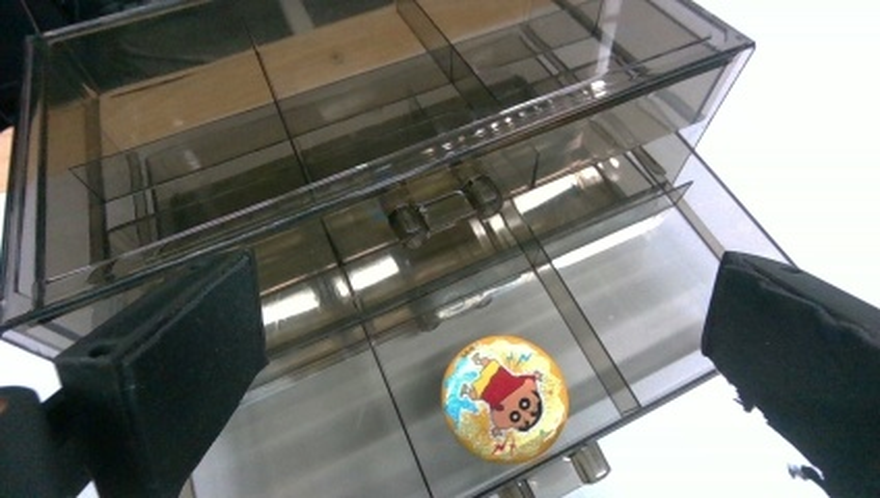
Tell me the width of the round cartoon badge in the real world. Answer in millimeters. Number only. 43
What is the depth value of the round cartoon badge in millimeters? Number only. 156
